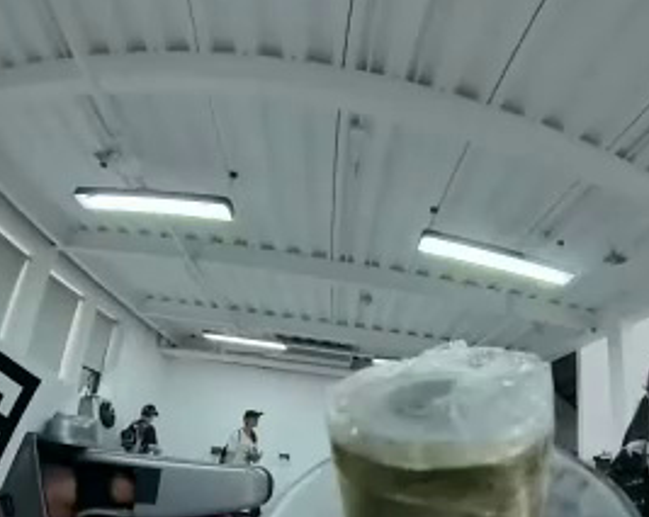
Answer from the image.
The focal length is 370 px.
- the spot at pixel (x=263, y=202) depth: 3.04 metres
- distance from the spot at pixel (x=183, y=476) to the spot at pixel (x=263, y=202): 2.94 metres
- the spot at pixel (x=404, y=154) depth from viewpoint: 2.30 metres
